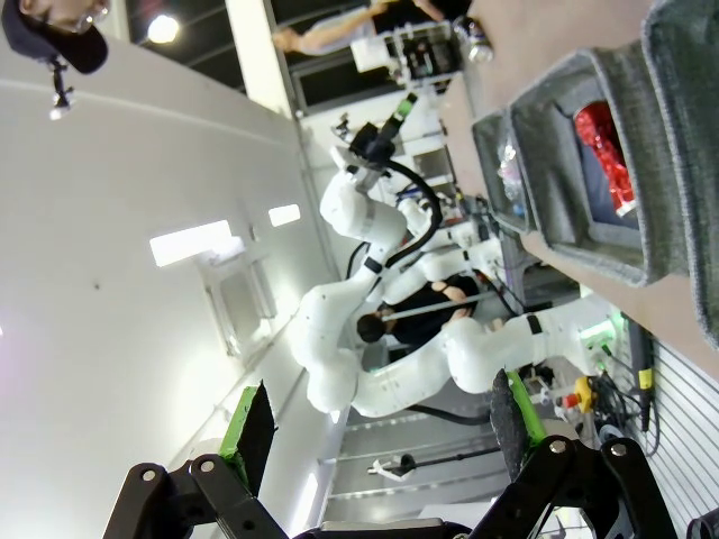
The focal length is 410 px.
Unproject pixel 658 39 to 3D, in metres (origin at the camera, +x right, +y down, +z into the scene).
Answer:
(0.187, -0.148, 0.170)

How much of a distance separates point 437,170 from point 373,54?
2077 mm

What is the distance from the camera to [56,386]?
1.421 meters

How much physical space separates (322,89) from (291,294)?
3.873 m

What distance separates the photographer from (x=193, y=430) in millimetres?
2295

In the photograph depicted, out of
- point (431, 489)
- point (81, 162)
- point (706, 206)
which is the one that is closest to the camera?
point (706, 206)

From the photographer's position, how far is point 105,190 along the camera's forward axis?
2.000 m

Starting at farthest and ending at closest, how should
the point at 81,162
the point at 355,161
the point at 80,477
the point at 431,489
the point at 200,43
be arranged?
the point at 200,43
the point at 431,489
the point at 81,162
the point at 80,477
the point at 355,161

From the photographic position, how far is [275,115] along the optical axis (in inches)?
217.17

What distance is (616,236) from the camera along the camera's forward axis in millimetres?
450

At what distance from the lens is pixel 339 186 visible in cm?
89.0

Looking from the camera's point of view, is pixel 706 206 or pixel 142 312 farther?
pixel 142 312

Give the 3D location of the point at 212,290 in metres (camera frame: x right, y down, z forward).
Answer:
(-1.083, 0.084, 2.976)

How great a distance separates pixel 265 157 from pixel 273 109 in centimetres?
176.2

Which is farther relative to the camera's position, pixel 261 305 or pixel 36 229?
pixel 261 305

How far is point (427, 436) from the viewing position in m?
4.236

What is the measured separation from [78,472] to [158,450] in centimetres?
59.3

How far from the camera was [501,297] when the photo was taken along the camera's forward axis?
78.45 inches

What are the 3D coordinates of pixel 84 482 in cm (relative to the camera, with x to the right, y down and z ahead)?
(-121.6, 91.0, 138.7)

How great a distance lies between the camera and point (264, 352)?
3.547 m

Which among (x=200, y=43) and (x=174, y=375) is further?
(x=200, y=43)

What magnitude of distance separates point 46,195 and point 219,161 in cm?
212.3

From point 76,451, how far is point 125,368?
1.859 ft
